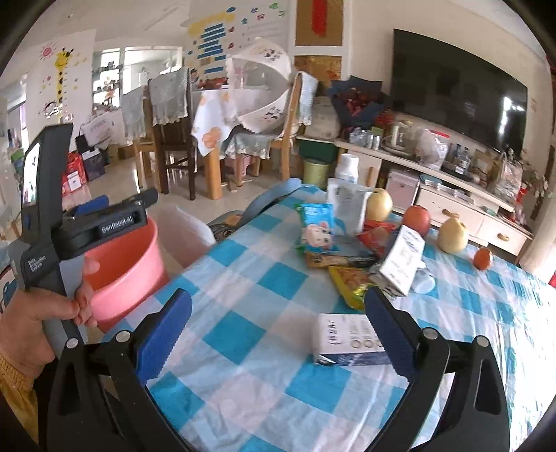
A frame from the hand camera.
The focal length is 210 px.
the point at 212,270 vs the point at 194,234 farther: the point at 194,234
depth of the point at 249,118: 117.8 centimeters
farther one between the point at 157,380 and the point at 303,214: the point at 303,214
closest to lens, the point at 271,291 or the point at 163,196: the point at 271,291
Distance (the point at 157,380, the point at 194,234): 26.8 centimeters
